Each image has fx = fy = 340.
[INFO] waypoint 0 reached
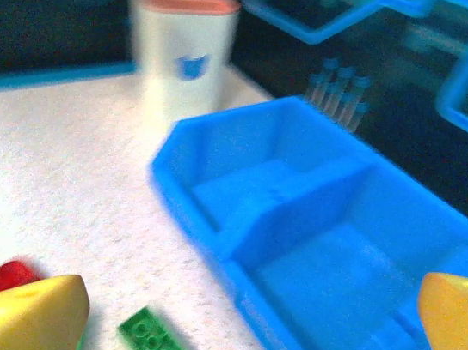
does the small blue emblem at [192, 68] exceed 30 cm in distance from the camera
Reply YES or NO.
YES
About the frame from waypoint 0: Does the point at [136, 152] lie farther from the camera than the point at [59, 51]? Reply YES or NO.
NO
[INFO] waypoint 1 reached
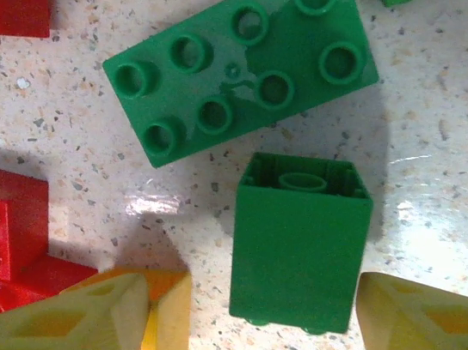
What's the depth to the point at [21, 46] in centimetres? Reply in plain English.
Along the camera's viewing axis, the point at [21, 46] is 11.0 cm out.
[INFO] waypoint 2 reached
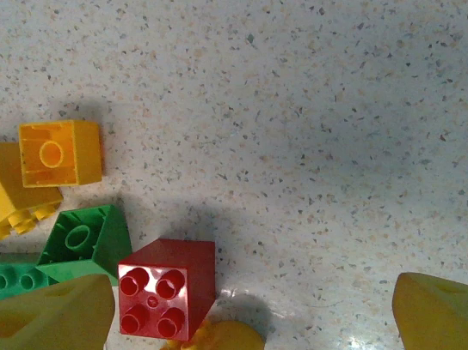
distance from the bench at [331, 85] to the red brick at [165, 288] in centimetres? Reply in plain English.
From the bench at [331, 85] to the red brick at [165, 288] it is 11.5 cm.
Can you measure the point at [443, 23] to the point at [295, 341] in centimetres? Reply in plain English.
Between the point at [443, 23] and the point at [295, 341], the distance is 16.4 cm.
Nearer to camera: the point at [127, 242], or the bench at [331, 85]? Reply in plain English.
In the comparison between the point at [127, 242] and the bench at [331, 85], the closer to the camera is the bench at [331, 85].
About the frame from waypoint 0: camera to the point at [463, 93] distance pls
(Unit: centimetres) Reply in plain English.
By my estimate, the point at [463, 93] is 44.2 cm from the camera.
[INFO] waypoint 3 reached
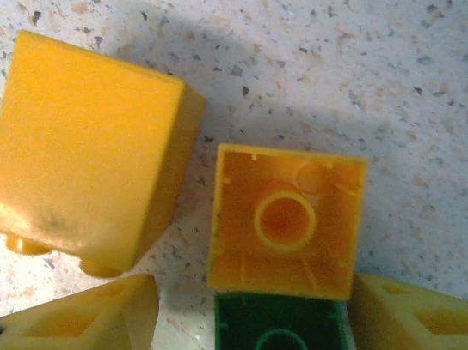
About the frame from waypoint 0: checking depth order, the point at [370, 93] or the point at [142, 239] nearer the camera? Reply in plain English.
Of the point at [370, 93] and the point at [142, 239], the one in front from the camera's view is the point at [142, 239].
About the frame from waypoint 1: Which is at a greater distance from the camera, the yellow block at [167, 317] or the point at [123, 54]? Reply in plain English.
As for the yellow block at [167, 317] and the point at [123, 54], the farther away is the yellow block at [167, 317].
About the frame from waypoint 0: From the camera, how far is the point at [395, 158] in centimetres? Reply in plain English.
The point at [395, 158] lies at roughly 55.2 cm from the camera.
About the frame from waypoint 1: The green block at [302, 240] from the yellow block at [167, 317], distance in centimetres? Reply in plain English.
distance from the green block at [302, 240] to the yellow block at [167, 317] is roughly 5.6 cm
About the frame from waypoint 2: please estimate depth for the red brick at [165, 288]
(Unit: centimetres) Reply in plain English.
The z-distance from the camera to the red brick at [165, 288] is 13.9 cm.
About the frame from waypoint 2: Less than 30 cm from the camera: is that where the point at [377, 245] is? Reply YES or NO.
YES
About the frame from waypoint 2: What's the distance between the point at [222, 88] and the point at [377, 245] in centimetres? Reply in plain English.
The real-world distance between the point at [222, 88] and the point at [377, 245] is approximately 10.5 cm.
